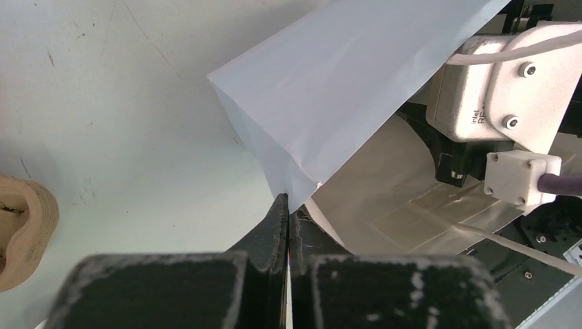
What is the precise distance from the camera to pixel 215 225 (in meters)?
0.355

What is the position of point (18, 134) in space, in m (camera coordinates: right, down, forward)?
(-0.321, -0.036, 0.343)

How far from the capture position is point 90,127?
1.169ft

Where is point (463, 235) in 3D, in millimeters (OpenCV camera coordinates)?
(114, 46, 195)

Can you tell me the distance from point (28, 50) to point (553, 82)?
0.509 m

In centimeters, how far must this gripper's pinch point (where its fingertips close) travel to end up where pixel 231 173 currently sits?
23.5

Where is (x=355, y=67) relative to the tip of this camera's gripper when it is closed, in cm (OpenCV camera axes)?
(3.3, -6.7, -0.3)

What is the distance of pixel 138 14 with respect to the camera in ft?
1.298

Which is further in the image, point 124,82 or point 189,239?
point 124,82

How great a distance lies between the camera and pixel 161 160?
14.24 inches

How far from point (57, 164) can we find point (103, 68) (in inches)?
5.18

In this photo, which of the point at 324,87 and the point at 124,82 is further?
the point at 124,82

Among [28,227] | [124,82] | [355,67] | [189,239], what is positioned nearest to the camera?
[355,67]

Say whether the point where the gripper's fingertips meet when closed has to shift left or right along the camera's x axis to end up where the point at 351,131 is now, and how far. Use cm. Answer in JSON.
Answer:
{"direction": "right", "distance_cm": 2.8}

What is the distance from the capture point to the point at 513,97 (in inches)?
4.33

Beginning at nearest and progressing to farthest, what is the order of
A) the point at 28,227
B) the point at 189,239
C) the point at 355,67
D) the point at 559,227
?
the point at 355,67
the point at 28,227
the point at 189,239
the point at 559,227

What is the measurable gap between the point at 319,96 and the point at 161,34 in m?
0.341

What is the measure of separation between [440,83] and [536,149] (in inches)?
1.86

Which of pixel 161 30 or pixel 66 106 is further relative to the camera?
pixel 161 30

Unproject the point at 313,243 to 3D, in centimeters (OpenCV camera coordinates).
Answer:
(0.6, 2.3, 8.5)

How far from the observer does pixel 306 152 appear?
0.441 feet

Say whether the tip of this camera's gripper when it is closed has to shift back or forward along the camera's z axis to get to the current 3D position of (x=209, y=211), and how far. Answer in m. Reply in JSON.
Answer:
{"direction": "forward", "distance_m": 0.209}

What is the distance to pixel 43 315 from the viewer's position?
1.017 ft

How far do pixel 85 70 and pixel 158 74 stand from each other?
8.9 centimetres

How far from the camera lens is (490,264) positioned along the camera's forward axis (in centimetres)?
39.5

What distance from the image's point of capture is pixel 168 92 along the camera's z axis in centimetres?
38.0

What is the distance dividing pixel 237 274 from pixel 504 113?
124 mm
